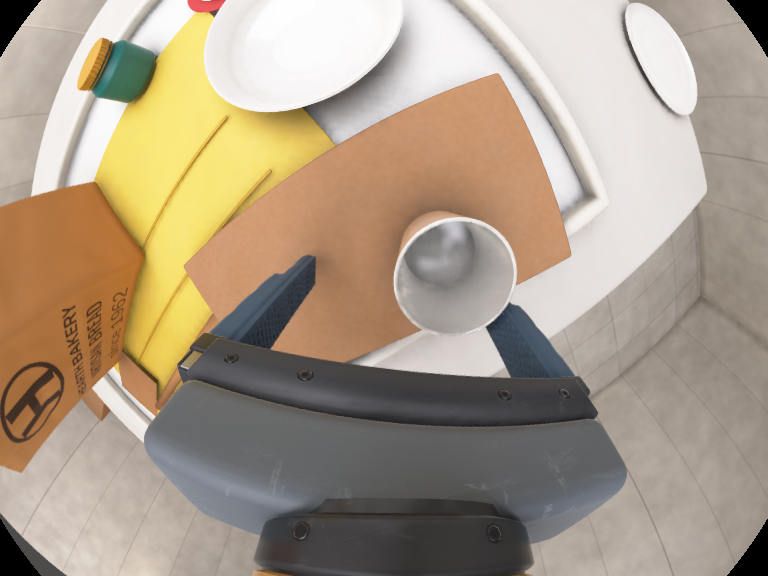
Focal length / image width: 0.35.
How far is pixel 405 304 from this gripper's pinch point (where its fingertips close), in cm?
5.0

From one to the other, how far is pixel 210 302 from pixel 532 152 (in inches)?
13.58

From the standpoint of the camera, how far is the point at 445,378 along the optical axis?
7.6cm

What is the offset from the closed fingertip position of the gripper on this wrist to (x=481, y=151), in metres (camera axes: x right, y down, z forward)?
(0.067, -0.103, -0.022)

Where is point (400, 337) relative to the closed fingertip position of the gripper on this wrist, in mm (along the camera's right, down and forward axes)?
(5, 52, 45)

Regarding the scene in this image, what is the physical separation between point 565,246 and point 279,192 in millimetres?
260

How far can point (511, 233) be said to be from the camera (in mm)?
210

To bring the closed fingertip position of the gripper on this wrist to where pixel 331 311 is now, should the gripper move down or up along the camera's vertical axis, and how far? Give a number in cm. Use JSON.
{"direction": "down", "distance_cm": 2.7}

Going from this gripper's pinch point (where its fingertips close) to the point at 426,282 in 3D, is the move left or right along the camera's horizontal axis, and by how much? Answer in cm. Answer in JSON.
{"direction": "right", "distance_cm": 2.5}

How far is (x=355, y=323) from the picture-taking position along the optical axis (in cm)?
25.0

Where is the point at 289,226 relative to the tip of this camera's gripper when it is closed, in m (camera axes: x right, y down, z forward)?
(-0.091, -0.047, 0.010)

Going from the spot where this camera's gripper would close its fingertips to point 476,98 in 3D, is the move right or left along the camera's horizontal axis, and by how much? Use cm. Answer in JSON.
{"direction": "right", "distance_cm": 6.3}

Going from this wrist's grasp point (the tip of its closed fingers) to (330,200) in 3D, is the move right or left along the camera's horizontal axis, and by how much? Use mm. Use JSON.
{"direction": "left", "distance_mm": 54}

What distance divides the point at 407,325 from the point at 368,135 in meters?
0.169

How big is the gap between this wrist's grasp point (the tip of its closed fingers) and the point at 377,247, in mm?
35

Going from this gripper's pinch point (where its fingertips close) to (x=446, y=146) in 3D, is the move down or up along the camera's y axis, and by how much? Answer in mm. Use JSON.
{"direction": "up", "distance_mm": 105}

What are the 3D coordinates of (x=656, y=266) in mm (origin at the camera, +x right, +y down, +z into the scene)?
(1510, -119, 946)

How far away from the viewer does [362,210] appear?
0.210 metres

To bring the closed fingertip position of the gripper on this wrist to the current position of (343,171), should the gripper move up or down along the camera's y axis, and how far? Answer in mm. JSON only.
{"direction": "up", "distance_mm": 87}

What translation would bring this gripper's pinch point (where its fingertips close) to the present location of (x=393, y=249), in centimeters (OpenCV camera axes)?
(-0.3, -2.6, 1.3)
